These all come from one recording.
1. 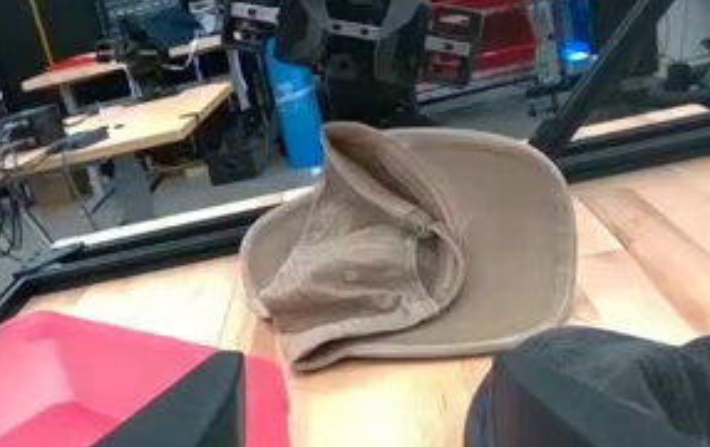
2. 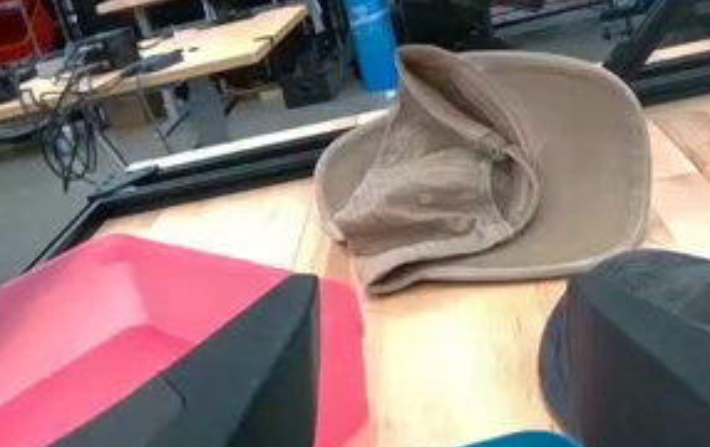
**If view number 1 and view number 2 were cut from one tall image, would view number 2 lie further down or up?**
Down

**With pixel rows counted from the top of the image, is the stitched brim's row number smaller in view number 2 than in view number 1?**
Yes

